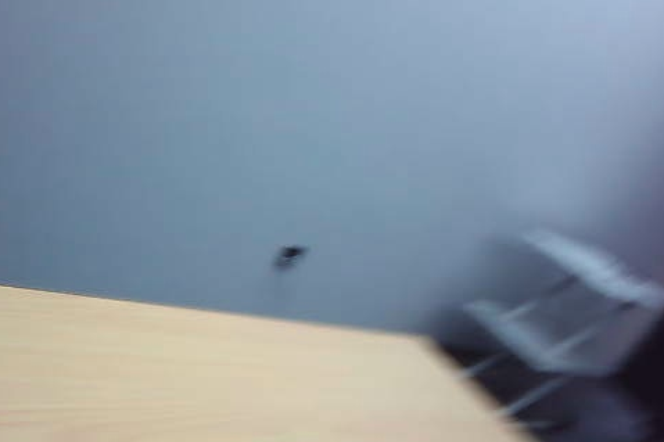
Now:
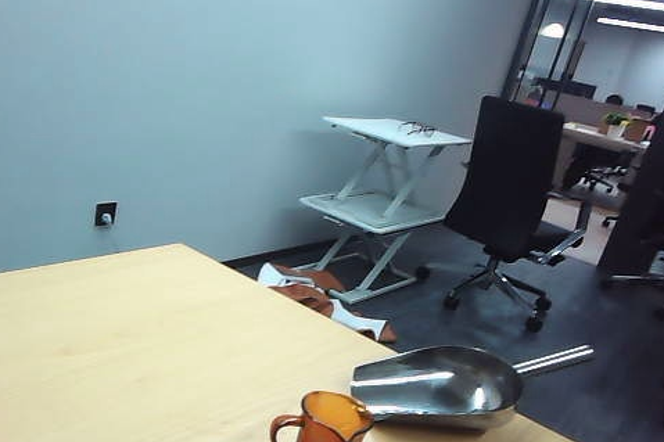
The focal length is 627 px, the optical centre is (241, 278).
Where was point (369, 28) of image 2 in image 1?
[597, 164]
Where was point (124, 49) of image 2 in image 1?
[365, 117]
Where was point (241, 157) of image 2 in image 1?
[426, 246]
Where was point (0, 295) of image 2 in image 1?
[281, 346]
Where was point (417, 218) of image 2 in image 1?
[583, 368]
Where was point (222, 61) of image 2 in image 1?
[446, 153]
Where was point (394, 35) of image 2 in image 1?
[619, 178]
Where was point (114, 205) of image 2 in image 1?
[300, 252]
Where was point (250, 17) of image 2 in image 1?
[489, 121]
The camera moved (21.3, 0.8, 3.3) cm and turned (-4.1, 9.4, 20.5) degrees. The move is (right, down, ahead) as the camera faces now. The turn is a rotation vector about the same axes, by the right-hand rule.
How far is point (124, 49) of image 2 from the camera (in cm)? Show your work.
Match in image 1: (365, 117)
Lens distortion: small
With the camera's turn undone = (365, 117) rotated by (4.1, -9.4, -20.5) degrees = (192, 55)
Disparity in x = 192 − 124 = 68 px
Pixels from centre = 192 − 241 = -49 px
Depth = (focal length × move right − pixels from centre × move ahead) ÷ disparity = (627 × 21.3 − (-49) × 3.3) ÷ 68 = (13355.1 − (-161.7)) ÷ 68 = 13516.8 ÷ 68 = 198.8 cm
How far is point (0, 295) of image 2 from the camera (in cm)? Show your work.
Match in image 1: (281, 346)
Lens distortion: small
With the camera's turn undone = (281, 346) rotated by (4.1, -9.4, -20.5) degrees = (193, 302)
Disparity in x = 193 − 0 = 193 px
Pixels from centre = 193 − 241 = -48 px
Depth = (focal length × move right − pixels from centre × move ahead) ÷ disparity = (627 × 21.3 − (-48) × 3.3) ÷ 193 = (13355.1 − (-158.4)) ÷ 193 = 13513.5 ÷ 193 = 70.0 cm
